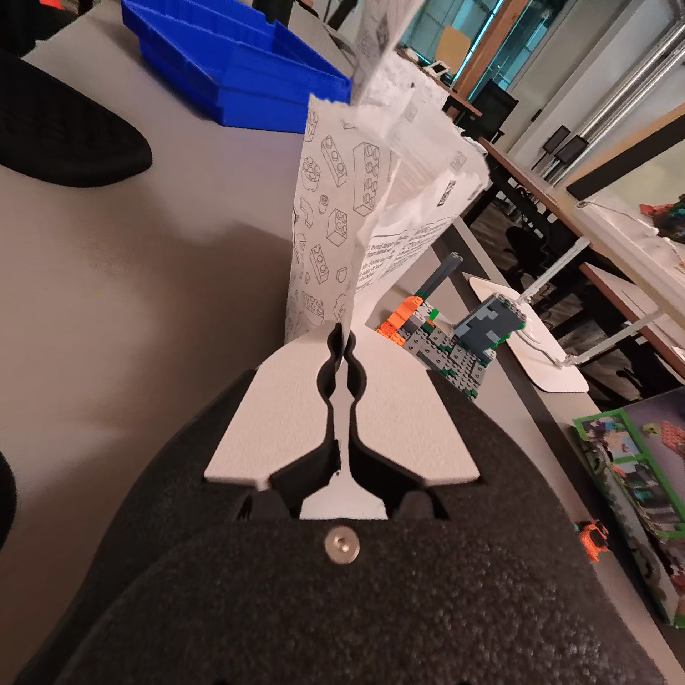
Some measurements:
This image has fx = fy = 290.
Seen from the camera, the spot at pixel (497,212) lies at a depth of 4.49 m.
The spot at pixel (23,394) lies at roughly 0.15 m from the camera.
Looking through the camera, the spot at pixel (550,228) is about 1.57 m away.
Of the spot at pixel (101,385) and the spot at pixel (626,427), the one in front from the camera's view is the spot at pixel (101,385).
